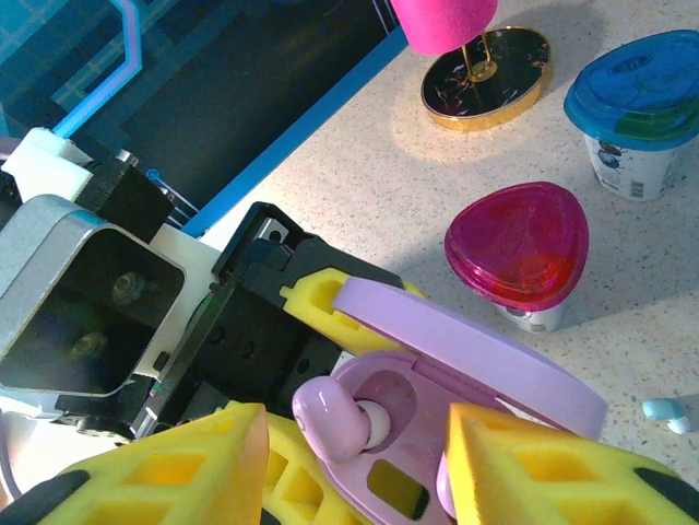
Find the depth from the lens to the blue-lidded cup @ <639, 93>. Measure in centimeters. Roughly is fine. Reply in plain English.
It's 31 centimeters away.

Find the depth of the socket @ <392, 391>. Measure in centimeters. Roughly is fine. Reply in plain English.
It's 10 centimeters away.

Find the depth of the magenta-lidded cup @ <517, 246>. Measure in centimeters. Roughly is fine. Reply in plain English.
It's 29 centimeters away.

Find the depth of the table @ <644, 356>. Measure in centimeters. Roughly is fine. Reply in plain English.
It's 32 centimeters away.

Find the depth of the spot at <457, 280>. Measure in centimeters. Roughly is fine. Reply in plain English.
It's 42 centimeters away.

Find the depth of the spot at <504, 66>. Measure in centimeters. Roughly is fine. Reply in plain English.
It's 50 centimeters away.

